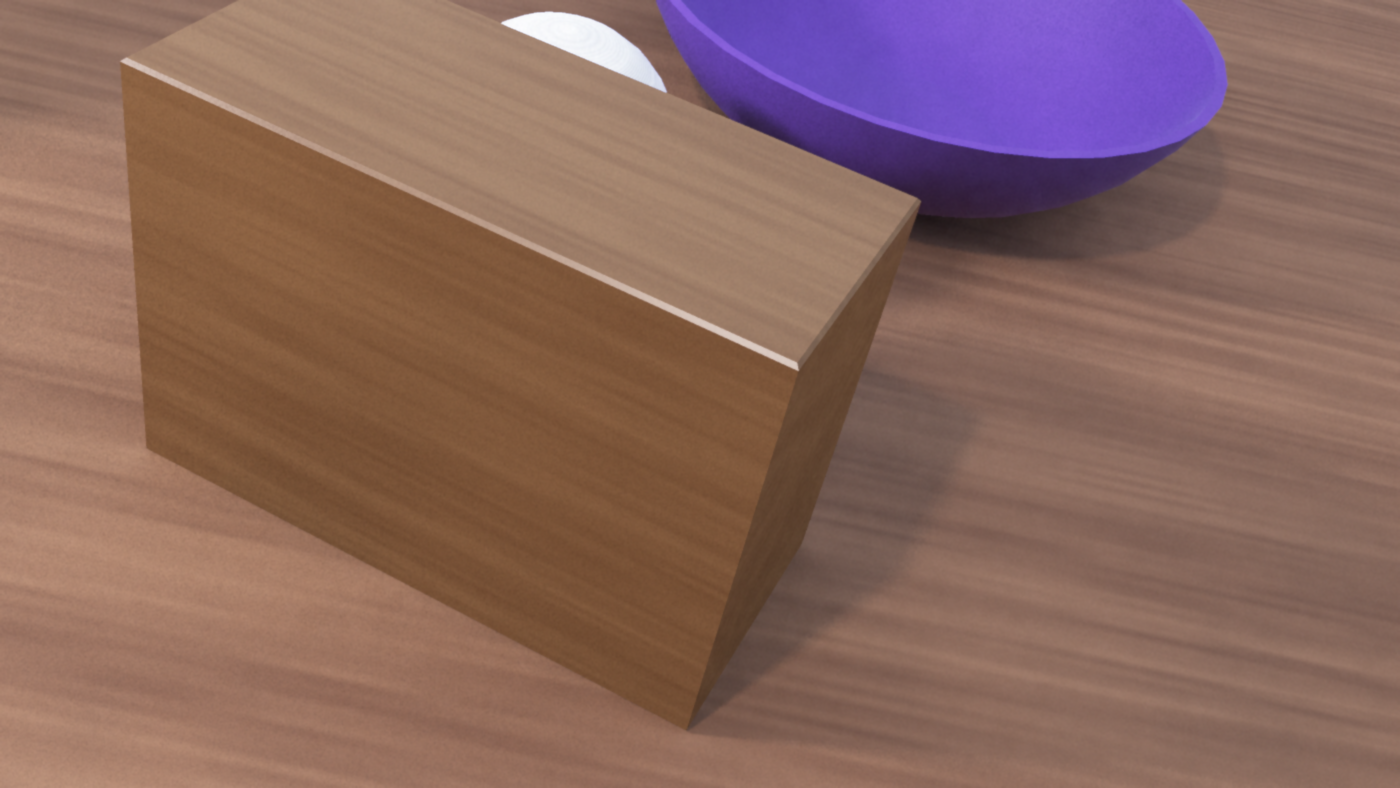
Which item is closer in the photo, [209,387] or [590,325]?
[590,325]

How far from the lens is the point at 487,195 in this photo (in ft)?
0.72

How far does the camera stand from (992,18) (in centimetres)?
46.0

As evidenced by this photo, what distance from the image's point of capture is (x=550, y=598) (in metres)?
0.26

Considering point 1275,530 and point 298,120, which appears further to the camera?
point 1275,530

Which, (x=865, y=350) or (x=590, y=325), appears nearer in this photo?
(x=590, y=325)

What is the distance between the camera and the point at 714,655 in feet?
0.82

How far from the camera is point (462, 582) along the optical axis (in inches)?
10.35

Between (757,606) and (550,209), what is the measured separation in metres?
0.09

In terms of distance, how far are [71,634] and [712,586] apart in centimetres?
10.9

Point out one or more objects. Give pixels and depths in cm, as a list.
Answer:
- block (499,321): 22.4 cm

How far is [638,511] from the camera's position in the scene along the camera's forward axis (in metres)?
0.23

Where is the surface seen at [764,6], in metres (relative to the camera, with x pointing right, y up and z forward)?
(0.019, 0.116, 0.445)

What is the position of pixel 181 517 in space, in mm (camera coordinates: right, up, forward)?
(-95, -23, 273)

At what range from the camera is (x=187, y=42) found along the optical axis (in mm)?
236

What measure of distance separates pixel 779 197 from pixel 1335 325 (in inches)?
9.01

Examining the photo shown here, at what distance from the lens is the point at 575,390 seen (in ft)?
0.74

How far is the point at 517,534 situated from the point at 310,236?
60 mm
